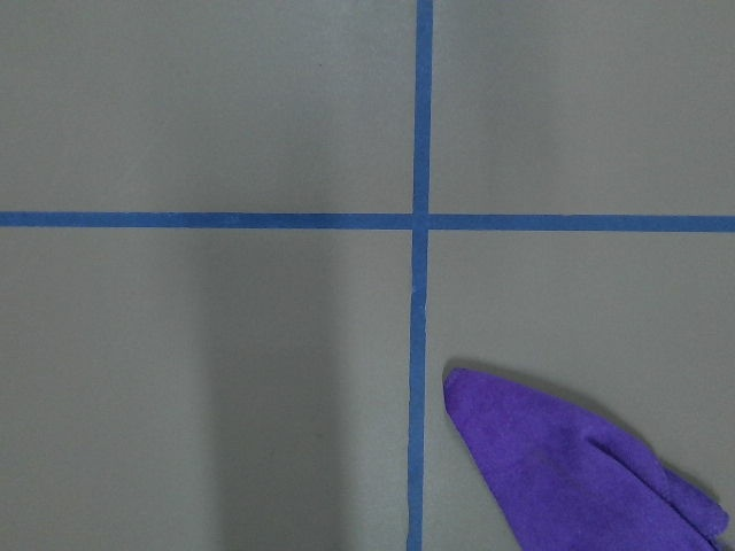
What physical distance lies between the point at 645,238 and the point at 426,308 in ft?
0.462

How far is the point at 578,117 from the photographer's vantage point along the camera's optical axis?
1.064 ft

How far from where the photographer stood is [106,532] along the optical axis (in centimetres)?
35.4

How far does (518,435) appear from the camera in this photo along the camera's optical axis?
326mm

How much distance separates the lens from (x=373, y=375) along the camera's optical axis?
34.0 centimetres

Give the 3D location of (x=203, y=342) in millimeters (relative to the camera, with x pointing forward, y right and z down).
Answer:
(344, -107, 45)

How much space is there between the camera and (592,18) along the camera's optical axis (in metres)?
0.321

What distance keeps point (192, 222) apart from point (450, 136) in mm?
172

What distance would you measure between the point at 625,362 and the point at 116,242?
333mm

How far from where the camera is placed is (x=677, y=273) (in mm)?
326

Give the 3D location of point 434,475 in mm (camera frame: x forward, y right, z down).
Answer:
(343, 42, 130)

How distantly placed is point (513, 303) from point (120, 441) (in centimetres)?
27.2

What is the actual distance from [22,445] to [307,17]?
0.337 metres

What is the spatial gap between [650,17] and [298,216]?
246mm

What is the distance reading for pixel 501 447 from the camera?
328 mm

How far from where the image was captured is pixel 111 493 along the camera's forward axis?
35.2cm

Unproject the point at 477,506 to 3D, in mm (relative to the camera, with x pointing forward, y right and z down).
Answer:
(344, 70, 151)

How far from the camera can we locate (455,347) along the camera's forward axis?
337 millimetres
